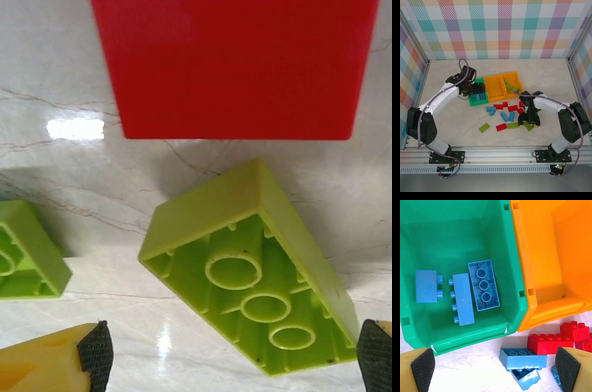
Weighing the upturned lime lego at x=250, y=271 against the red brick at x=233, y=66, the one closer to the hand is the upturned lime lego.
